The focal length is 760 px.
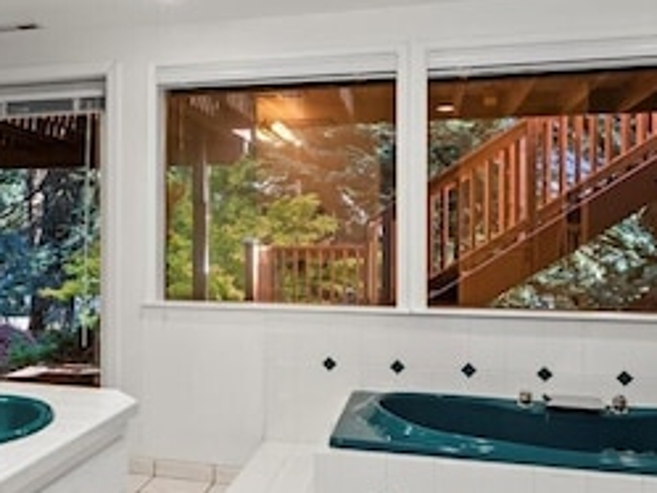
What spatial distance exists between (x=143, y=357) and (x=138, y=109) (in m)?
1.28

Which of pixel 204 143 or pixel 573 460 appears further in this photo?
pixel 204 143

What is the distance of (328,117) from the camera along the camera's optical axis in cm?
383

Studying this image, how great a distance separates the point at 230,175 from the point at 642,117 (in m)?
1.92

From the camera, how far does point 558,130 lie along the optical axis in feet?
12.3

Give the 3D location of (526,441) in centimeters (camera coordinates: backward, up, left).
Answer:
(-350, -85, -82)

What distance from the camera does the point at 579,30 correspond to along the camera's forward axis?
3.53 metres

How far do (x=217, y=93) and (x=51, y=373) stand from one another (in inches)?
68.2

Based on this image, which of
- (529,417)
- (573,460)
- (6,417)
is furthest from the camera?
(529,417)

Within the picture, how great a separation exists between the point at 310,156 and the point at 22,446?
2569 millimetres

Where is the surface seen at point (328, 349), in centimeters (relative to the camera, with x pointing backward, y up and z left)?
(-373, -50, 3)

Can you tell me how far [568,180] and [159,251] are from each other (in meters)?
1.99

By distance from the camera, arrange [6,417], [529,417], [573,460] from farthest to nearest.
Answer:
1. [529,417]
2. [573,460]
3. [6,417]

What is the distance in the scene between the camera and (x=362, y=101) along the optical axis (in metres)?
3.81

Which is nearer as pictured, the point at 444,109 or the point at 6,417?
the point at 6,417

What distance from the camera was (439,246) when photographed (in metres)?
3.75

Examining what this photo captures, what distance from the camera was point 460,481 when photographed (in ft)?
9.26

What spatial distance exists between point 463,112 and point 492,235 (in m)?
0.60

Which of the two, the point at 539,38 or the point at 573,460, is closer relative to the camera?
the point at 573,460

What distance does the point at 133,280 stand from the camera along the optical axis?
12.4ft

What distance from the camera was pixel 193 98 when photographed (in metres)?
3.87

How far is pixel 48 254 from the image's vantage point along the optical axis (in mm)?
3812

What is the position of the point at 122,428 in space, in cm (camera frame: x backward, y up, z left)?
(-188, -47, 53)
